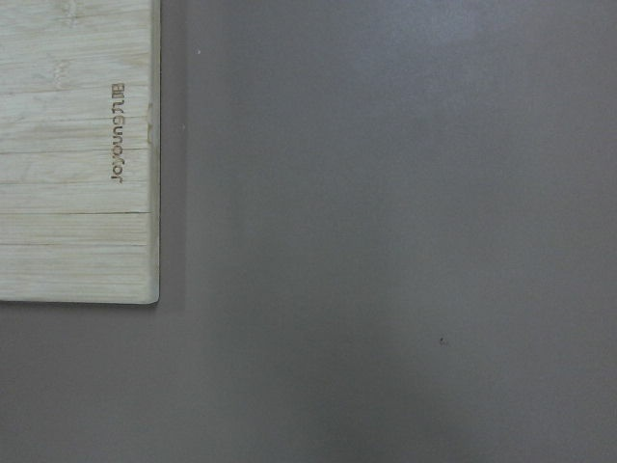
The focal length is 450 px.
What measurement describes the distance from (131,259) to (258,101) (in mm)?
143

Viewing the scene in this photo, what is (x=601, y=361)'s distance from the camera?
278 millimetres

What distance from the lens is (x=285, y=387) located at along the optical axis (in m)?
0.311

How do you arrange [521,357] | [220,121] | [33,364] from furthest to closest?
[33,364]
[220,121]
[521,357]

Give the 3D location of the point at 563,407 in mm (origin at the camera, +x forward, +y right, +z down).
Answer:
(281, 160, 112)

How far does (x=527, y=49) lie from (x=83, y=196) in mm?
319

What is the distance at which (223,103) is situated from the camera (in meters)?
0.321

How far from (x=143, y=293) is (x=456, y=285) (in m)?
0.214

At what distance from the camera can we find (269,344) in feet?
1.028

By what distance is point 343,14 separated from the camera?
30.8 cm

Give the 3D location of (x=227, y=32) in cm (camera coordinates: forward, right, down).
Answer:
(32.1, -6.0, -14.3)

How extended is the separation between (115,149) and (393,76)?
0.201 m

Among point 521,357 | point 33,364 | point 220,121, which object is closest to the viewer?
point 521,357

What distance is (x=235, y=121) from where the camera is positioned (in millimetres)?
319

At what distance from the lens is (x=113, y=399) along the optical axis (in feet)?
1.091

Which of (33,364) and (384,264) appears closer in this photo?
(384,264)

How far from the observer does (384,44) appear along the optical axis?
30.3 centimetres

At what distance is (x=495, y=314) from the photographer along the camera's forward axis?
289 mm

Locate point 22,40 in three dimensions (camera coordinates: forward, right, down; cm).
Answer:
(33.0, -21.4, -14.2)

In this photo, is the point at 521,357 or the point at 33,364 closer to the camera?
the point at 521,357

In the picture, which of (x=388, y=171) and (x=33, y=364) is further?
(x=33, y=364)

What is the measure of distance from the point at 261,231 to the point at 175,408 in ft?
0.471

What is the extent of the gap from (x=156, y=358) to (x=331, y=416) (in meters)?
0.133
